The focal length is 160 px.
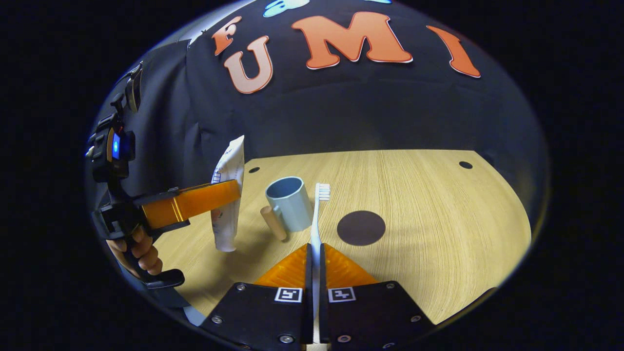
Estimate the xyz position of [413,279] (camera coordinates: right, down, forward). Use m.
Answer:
(0.150, 0.170, 0.151)

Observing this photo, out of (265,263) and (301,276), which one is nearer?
(301,276)

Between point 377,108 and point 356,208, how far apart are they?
1.281ft

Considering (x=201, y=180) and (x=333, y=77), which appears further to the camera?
(x=201, y=180)

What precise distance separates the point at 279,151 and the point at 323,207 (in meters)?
0.50

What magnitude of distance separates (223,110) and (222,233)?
76.5 cm

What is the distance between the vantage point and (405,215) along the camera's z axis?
276 mm

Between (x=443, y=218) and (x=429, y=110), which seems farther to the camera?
(x=429, y=110)

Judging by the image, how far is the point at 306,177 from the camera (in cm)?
52.2

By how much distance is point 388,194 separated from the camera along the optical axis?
349 millimetres

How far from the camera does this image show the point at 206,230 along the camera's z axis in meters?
0.36

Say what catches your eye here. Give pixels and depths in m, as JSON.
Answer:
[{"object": "wooden table", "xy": [429, 204], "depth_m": 0.275}, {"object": "toothbrush", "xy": [316, 233], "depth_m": 0.158}, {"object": "toothpaste", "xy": [226, 229], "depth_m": 0.190}]

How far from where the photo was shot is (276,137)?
27.57 inches

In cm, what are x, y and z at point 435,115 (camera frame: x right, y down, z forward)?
(41.4, -24.9, 36.8)

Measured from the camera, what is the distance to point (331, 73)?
416mm

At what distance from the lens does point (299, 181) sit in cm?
30.9

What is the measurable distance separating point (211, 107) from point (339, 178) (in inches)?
30.95

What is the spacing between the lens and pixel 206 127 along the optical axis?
68.2 cm
